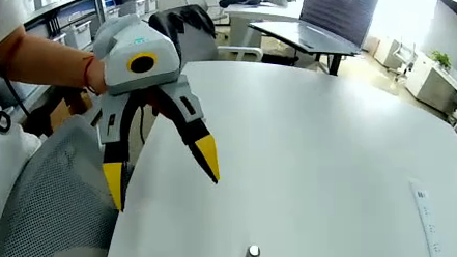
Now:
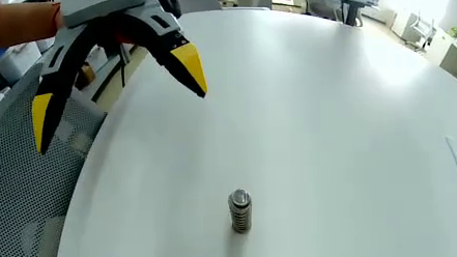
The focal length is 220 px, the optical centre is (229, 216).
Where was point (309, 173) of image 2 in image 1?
[294, 226]
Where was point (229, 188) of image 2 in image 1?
[239, 238]
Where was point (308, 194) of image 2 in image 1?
[293, 241]
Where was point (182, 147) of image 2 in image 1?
[203, 205]
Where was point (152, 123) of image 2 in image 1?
[176, 182]
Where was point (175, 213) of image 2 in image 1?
[202, 256]
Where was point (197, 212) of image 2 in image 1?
[218, 255]
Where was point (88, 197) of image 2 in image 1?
[128, 240]
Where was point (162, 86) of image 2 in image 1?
[179, 147]
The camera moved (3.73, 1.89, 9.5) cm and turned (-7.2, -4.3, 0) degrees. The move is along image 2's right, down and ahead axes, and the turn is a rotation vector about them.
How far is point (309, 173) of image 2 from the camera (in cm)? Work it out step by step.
Match in image 1: (294, 226)
Lens distortion: too large to triangulate
Depth by eye ≈ 21.3 cm
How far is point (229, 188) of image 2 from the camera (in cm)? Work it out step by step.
Match in image 1: (239, 238)
Lens distortion: small
Corrected for the turn = (239, 238) rotated by (7.2, 4.3, 0) degrees = (256, 210)
Parallax in x = 256 − 229 = 27 px
Pixels from centre = 256 − 229 = 27 px
Depth = (focal length × move right − pixels from centre × move ahead) ÷ parallax = (220 × 3.73 − 27 × 9.5) ÷ 27 = (820.6 − 256.5) ÷ 27 = 564.1 ÷ 27 = 20.9 cm
